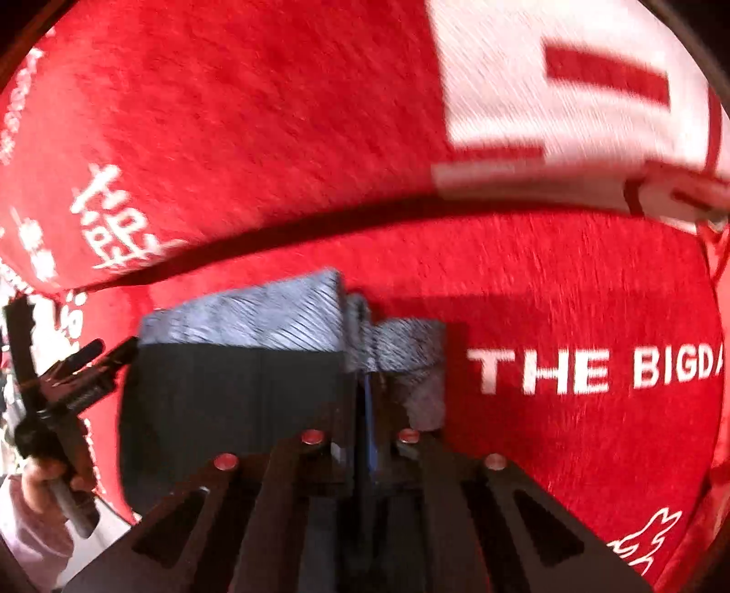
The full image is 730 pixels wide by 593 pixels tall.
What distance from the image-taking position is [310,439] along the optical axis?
0.078m

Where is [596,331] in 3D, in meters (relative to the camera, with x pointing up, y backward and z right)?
(-0.012, -0.128, 0.145)

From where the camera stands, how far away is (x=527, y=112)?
77mm

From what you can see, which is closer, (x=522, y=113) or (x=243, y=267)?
(x=522, y=113)

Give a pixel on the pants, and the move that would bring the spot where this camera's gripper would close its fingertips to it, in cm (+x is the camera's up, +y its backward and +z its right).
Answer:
(228,402), offset (-1.5, -1.4, -7.6)

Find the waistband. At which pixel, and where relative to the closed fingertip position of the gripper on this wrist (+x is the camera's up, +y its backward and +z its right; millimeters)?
[256,310], offset (37, -17, -58)

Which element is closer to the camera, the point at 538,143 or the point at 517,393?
the point at 538,143

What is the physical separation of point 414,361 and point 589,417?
0.391ft

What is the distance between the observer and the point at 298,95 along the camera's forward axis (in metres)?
0.089

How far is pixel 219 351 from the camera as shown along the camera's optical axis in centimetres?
15.4

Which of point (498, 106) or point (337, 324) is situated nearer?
point (498, 106)

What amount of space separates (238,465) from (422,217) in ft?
0.569

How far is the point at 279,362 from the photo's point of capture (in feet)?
0.457

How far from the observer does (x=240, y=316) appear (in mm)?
149

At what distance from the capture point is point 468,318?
6.23 inches

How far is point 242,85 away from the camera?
83mm

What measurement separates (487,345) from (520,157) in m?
0.105

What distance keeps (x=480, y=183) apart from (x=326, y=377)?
12.3cm

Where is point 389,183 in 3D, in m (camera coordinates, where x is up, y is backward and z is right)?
(0.062, -0.127, 0.015)
